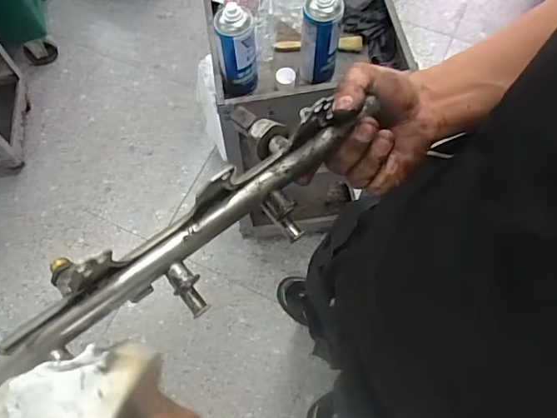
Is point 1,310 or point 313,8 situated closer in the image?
point 313,8

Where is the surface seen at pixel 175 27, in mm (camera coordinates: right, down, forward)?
(-408, -717, 1893)

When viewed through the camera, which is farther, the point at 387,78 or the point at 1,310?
the point at 1,310

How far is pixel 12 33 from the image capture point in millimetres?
1618

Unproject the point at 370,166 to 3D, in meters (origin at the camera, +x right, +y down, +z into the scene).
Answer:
(0.069, -0.032, 0.372)

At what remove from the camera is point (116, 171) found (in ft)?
5.365

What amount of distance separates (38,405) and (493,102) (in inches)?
15.80

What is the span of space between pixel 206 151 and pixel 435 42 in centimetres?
90.0

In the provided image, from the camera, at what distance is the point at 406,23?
177.5cm

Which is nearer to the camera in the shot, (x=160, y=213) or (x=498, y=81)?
(x=498, y=81)

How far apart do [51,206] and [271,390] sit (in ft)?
3.006

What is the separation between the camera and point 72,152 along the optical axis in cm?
167.7

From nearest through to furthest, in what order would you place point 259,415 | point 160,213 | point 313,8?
point 313,8 → point 259,415 → point 160,213

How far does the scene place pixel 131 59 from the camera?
5.986 ft

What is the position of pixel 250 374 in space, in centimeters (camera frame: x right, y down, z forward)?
(-8.2, 47.2, 138.6)

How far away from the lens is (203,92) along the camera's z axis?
4.776 ft

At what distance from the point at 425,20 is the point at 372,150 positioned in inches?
63.98

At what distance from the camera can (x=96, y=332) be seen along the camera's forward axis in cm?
141.7

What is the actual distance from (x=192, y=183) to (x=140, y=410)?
1351 mm

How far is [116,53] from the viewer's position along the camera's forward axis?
1.832m

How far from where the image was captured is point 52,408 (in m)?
0.252

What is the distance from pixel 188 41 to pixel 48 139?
64.7 cm

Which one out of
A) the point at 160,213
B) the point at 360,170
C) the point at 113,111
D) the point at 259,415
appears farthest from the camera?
the point at 113,111
